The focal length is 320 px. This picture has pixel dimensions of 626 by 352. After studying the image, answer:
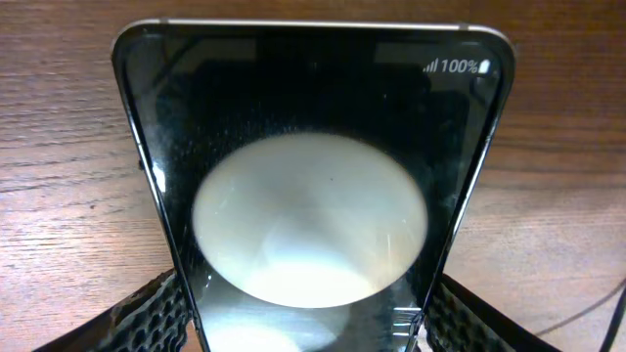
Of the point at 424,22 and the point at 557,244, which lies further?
the point at 557,244

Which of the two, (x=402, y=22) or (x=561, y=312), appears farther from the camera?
(x=561, y=312)

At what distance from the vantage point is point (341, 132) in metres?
0.070

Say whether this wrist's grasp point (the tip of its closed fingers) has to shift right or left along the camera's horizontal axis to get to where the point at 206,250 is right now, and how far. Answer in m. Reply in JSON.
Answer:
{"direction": "left", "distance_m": 0.027}

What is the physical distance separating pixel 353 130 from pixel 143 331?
0.063 m

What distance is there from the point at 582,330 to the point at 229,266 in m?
0.277

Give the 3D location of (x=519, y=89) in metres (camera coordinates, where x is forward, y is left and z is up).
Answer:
(0.125, -0.082, 0.035)

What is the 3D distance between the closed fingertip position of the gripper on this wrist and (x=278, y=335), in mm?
18

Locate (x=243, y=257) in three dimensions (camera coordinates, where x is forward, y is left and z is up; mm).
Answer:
(82, 18, -21)

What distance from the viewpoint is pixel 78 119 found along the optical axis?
0.109m

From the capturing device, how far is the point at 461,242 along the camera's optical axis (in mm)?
165

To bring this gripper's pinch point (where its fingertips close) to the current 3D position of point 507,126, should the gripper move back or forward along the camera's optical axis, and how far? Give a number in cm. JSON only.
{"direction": "forward", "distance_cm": 3.8}

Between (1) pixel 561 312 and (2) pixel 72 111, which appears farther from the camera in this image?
(1) pixel 561 312

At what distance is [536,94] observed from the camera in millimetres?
127

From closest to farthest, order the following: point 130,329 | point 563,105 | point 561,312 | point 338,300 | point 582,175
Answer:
1. point 130,329
2. point 338,300
3. point 563,105
4. point 582,175
5. point 561,312

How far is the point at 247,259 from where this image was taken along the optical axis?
0.268 feet

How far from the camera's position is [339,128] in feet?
0.230

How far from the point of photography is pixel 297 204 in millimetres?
75

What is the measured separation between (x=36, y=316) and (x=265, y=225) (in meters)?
0.154

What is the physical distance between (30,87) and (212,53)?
0.081 meters

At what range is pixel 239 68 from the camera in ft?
0.214

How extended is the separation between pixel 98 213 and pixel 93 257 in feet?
0.083

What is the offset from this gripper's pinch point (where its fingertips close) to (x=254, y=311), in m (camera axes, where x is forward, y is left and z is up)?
(-0.003, 0.016, -0.005)

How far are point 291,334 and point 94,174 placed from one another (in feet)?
0.309

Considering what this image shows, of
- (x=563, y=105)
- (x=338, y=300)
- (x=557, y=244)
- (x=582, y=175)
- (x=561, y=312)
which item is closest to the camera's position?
(x=338, y=300)

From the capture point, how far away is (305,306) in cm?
8.8

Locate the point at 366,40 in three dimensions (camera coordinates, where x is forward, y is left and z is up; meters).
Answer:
(0.063, -0.011, 0.027)
